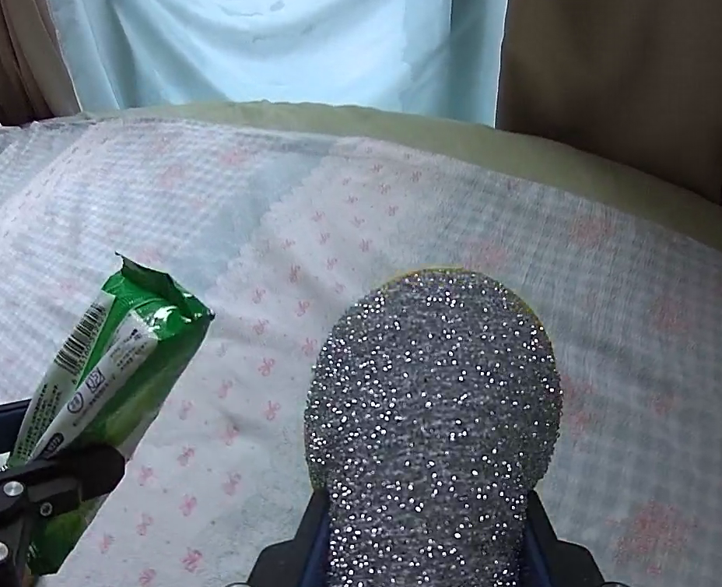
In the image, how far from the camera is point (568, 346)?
0.348 m

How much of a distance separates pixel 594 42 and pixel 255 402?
544 millimetres

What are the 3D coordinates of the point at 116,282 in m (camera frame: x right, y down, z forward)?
(-0.093, -0.008, 0.165)

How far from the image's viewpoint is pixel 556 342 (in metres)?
0.351

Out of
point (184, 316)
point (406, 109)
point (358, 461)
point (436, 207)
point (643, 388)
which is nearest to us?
point (358, 461)

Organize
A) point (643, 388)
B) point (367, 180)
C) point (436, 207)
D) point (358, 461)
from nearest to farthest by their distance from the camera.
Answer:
point (358, 461) < point (643, 388) < point (436, 207) < point (367, 180)

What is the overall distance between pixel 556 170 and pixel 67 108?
1.293 meters

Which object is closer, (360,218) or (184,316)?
(184,316)

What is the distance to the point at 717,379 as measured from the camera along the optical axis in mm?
305

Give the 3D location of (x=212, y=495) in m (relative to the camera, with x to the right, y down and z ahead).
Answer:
(-0.107, 0.135, 0.301)

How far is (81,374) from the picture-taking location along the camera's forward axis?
15.5 cm

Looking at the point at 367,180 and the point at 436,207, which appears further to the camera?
the point at 367,180

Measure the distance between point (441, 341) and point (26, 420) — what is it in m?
0.160

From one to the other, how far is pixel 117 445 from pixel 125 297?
0.052 metres

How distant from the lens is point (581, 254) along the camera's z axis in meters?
0.417

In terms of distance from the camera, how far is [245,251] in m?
0.471

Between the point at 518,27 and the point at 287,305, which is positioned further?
the point at 518,27

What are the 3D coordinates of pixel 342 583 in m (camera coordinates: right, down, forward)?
(-0.006, 0.064, 0.092)

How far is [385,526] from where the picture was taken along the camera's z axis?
0.322ft

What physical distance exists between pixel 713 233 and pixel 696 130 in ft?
0.435

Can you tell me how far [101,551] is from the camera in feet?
0.907

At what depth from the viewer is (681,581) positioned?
20.7cm

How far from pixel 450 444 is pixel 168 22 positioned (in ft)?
4.001
